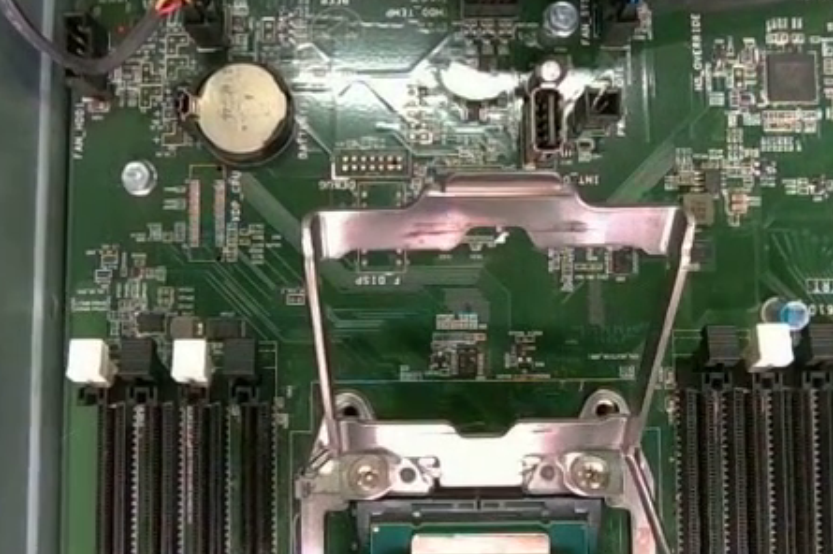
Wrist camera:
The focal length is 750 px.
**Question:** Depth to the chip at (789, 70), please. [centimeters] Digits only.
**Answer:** 16.6

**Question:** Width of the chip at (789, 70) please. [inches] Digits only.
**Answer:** 0.4

